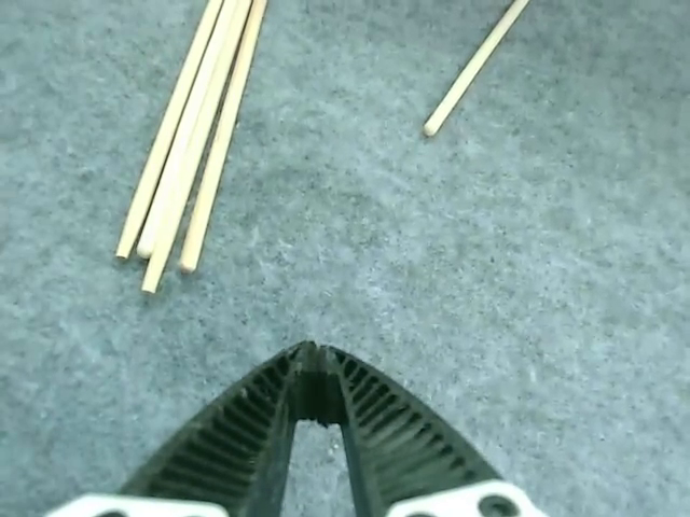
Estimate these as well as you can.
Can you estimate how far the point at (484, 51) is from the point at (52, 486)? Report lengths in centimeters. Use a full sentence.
The point at (484, 51) lies at a distance from the point at (52, 486) of about 23 centimeters.
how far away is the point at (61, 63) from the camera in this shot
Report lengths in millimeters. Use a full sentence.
The camera is separated from the point at (61, 63) by 193 millimeters.
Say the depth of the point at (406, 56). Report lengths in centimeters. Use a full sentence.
The depth of the point at (406, 56) is 22 centimeters.
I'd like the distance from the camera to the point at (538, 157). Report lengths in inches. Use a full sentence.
Measured from the camera, the point at (538, 157) is 8 inches away.
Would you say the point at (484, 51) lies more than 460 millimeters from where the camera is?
No
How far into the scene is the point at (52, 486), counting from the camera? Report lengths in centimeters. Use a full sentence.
The distance between the lens and the point at (52, 486) is 14 centimeters.
